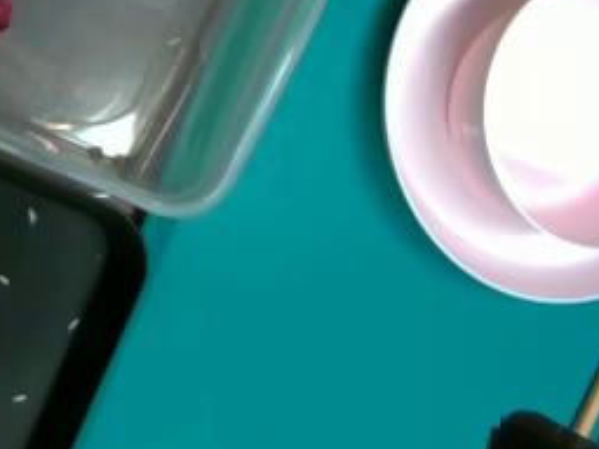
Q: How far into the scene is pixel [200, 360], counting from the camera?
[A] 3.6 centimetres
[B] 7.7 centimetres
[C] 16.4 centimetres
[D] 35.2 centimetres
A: [D] 35.2 centimetres
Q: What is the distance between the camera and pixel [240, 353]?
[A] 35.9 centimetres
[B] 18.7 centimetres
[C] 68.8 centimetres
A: [A] 35.9 centimetres
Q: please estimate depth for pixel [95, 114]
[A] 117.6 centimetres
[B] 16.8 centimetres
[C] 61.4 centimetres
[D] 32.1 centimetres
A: [D] 32.1 centimetres
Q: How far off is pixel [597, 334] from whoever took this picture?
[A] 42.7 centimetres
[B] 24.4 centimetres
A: [A] 42.7 centimetres
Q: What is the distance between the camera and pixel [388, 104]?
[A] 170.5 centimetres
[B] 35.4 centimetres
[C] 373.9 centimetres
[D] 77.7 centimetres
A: [B] 35.4 centimetres
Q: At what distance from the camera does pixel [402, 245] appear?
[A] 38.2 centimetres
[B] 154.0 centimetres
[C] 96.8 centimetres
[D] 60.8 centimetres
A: [A] 38.2 centimetres
